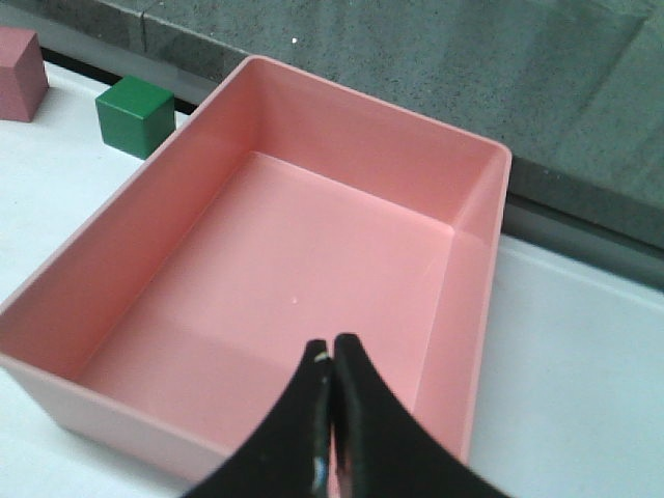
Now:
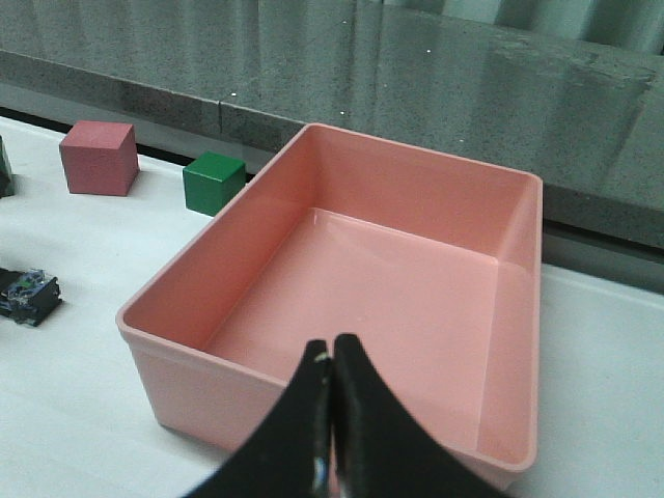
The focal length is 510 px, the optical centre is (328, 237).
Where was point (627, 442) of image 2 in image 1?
[557, 449]
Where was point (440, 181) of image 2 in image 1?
[400, 139]
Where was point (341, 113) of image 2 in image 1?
[293, 41]
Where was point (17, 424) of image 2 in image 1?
out of view
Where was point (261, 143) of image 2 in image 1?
[195, 70]
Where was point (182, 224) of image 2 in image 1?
[95, 166]
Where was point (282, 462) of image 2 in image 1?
on the gripper
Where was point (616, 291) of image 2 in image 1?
[571, 270]
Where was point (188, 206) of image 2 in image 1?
[105, 141]
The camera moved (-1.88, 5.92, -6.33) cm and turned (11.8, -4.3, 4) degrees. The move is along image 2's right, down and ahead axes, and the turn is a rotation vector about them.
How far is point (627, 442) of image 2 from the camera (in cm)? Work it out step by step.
Match in image 1: (557, 449)
Lens distortion: small
Corrected for the turn = (557, 449) rotated by (-11.8, 4.3, -4) degrees = (656, 577)
Disparity in y = 577 - 442 = 135 px
Pixels from centre = 577 - 237 = 340 px
Depth = (focal length × move down - pixels from centre × move ahead) / disparity = (510 × 5.92 - 340 × (-6.33)) / 135 = (3019.2 - (-2152.2)) / 135 = 5171.4 / 135 = 38.3 cm
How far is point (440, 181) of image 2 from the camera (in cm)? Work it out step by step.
Match in image 1: (400, 139)
Lens distortion: small
Corrected for the turn = (400, 139) rotated by (-11.8, 4.3, -4) degrees = (435, 239)
Disparity in y = 239 - 181 = 58 px
Pixels from centre = 239 - 237 = 2 px
Depth = (focal length × move down - pixels from centre × move ahead) / disparity = (510 × 5.92 - 2 × (-6.33)) / 58 = (3019.2 - (-12.66)) / 58 = 3031.86 / 58 = 52.3 cm
